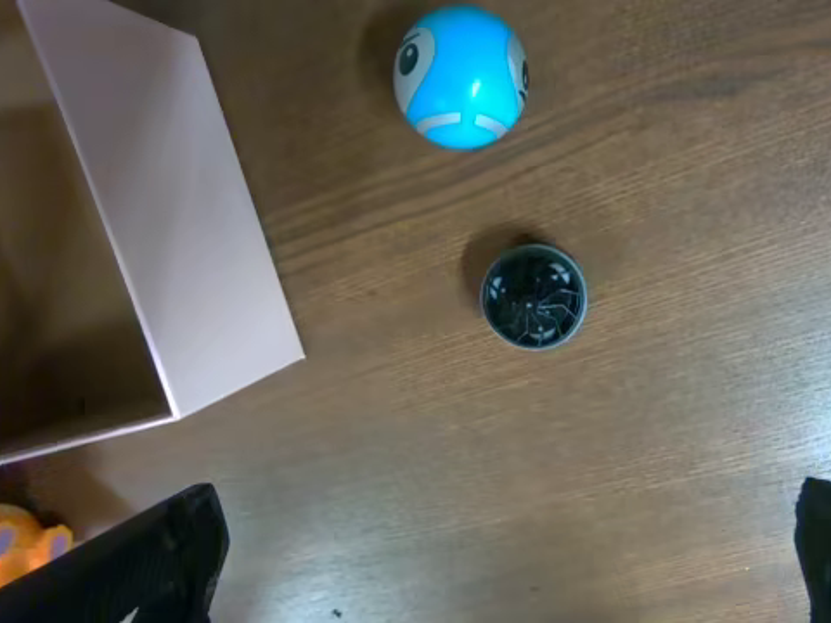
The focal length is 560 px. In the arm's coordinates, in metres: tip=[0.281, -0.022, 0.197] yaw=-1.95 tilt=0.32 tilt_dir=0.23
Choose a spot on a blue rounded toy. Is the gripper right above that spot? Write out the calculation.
Blue rounded toy: at (459, 71)
Going straight down, the gripper lands at: (567, 318)
Error right in the image ≈ -0.044 m
Error up in the image ≈ 0.107 m
Image right, in the arm's axes = (cos(yaw), sin(yaw)) = (cos(-1.95), sin(-1.95)) = (-0.370, -0.929)
Image up, in the arm's axes = (-sin(yaw), cos(yaw)) = (0.929, -0.370)
Move = error right × image right + error up × image up = -0.044 × (-0.370, -0.929) + 0.107 × (0.929, -0.370) = (0.116, 0.001) m
Target = tip + move = (0.281, -0.022) + (0.116, 0.001) = (0.397, -0.021) m
Distance to move = √(0.116² + 0.001²) = 0.116 m
Lined up (within 0.02 m)? 0.116 ≥ 0.02, so no
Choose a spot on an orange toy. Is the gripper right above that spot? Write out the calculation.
Orange toy: at (2, 545)
Going straight down, the gripper lands at: (567, 318)
Error right in the image ≈ -0.352 m
Error up in the image ≈ -0.160 m
Image right, in the arm's axes = (cos(yaw), sin(yaw)) = (cos(-1.95), sin(-1.95)) = (-0.370, -0.929)
Image up, in the arm's axes = (-sin(yaw), cos(yaw)) = (0.929, -0.370)
Move = error right × image right + error up × image up = -0.352 × (-0.370, -0.929) + (-0.160) × (0.929, -0.370) = (-0.018, 0.386) m
Target = tip + move = (0.281, -0.022) + (-0.018, 0.386) = (0.263, 0.364) m
Distance to move = √((-0.018)² + 0.386²) = 0.386 m
Lined up (within 0.02 m)? 0.386 ≥ 0.02, so no
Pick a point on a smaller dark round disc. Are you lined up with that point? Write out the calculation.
Smaller dark round disc: at (532, 288)
Going straight down, the gripper lands at: (567, 318)
Error right in the image ≈ -0.017 m
Error up in the image ≈ 0.015 m
Image right, in the arm's axes = (cos(yaw), sin(yaw)) = (cos(-1.95), sin(-1.95)) = (-0.370, -0.929)
Image up, in the arm's axes = (-sin(yaw), cos(yaw)) = (0.929, -0.370)
Move = error right × image right + error up × image up = -0.017 × (-0.370, -0.929) + 0.015 × (0.929, -0.370) = (0.020, 0.010) m
Target = tip + move = (0.281, -0.022) + (0.020, 0.010) = (0.301, -0.012) m
Distance to move = √(0.020² + 0.010²) = 0.022 m
Lined up (within 0.02 m)? 0.022 ≥ 0.02, so no
